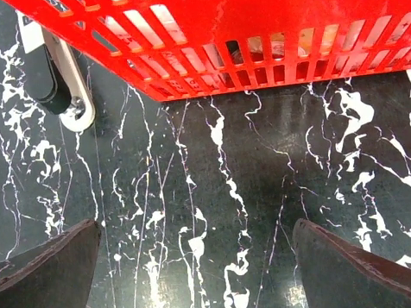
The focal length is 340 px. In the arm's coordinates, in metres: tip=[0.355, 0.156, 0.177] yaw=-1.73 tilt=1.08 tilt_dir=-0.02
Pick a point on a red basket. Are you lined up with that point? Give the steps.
Red basket: pixel (267, 20)
Going straight down, the gripper lands at: (244, 242)
Error right in the picture ≈ 0.034 m
Error up in the picture ≈ 0.122 m
Picture right, in the arm's axes = (cos(yaw), sin(yaw)) = (cos(-1.73), sin(-1.73)) = (-0.159, -0.987)
Picture up, in the arm's axes = (-sin(yaw), cos(yaw)) = (0.987, -0.159)
Move = error right · picture right + error up · picture up = 0.034 · (-0.159, -0.987) + 0.122 · (0.987, -0.159) = (0.115, -0.053) m
New position = tip + move = (0.355, 0.156) + (0.115, -0.053) = (0.470, 0.103) m
Length of the move = √(0.115² + (-0.053)²) = 0.127 m
Lined up (within 0.02 m)? 0.127 ≥ 0.02, so no
